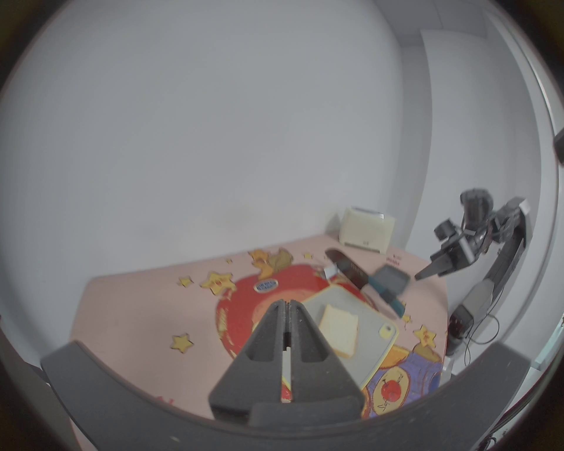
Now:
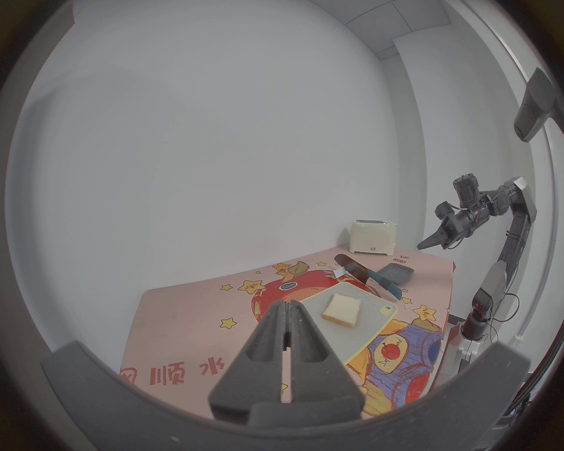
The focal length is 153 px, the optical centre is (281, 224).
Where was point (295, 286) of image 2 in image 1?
[276, 287]
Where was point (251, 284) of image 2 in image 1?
[218, 278]
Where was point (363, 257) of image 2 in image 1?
[355, 253]
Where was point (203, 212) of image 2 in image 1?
[158, 176]
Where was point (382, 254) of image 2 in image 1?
[374, 250]
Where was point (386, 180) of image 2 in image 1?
[385, 169]
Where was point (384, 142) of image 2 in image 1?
[390, 129]
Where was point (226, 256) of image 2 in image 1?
[188, 238]
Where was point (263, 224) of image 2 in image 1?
[241, 198]
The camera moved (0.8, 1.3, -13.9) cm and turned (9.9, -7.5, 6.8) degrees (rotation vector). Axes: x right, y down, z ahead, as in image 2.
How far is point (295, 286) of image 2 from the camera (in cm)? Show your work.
In image 1: (276, 287)
Lens distortion: small
Corrected for the turn = (276, 287) rotated by (-9.9, 7.5, -6.8) degrees = (307, 320)
Shift in y = 320 - 286 = 34 px
Pixels from centre = 320 - 224 = 96 px
Depth = (focal length · move down - pixels from centre · move ahead) / shift = (153 · 1.3 - 96 · (-13.9)) / 34 = (198.9 - (-1334.4)) / 34 = 1533.3 / 34 = 45.1 cm
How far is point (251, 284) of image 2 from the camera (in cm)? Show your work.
In image 1: (218, 278)
Lens distortion: too large to triangulate
Depth ≈ 47.7 cm
